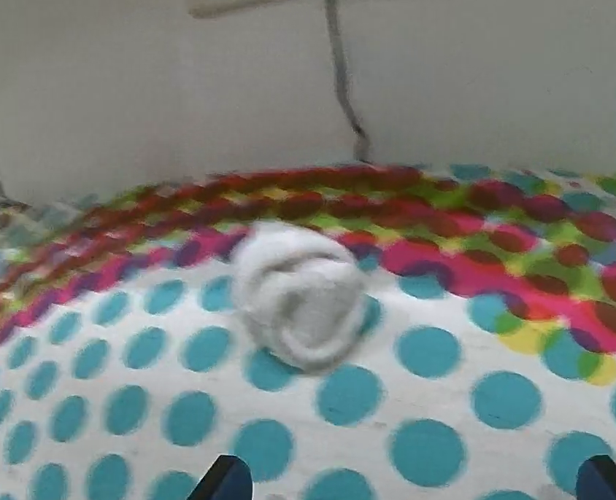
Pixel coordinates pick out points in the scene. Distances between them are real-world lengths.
A straight line from point column 485, row 455 to point column 571, row 35 would be 0.220 m long.
The depth at point column 485, row 455 is 0.118 m.
Between point column 143, row 446 and point column 368, row 311, the more distant from the lens is point column 368, row 311.
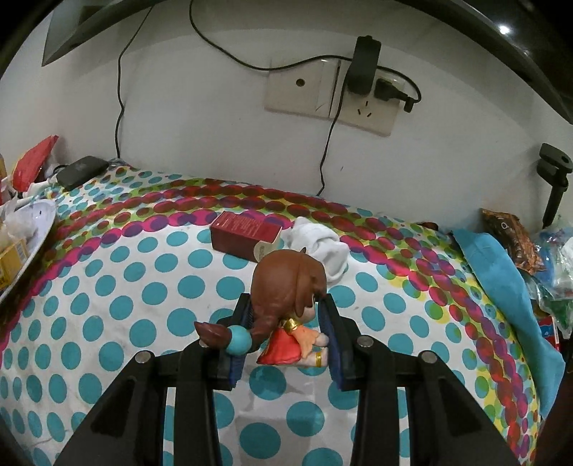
A straight line from point column 299, row 413 to point column 321, row 169 would be 0.283 m long.
The depth at point column 321, row 169 is 0.294 m.
Between point column 207, row 345 and point column 317, row 427, the more distant from the lens is point column 317, row 427.
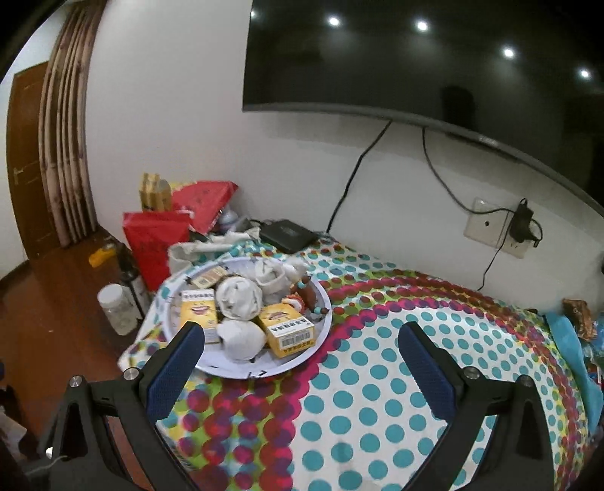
A straight line from point column 196, row 316 to point column 178, row 208 would be 0.399 m long.
The depth at point column 418, row 342 is 0.086 m.
Between point column 454, row 170 and point column 178, row 208, the more distant from the lens is point column 178, row 208.
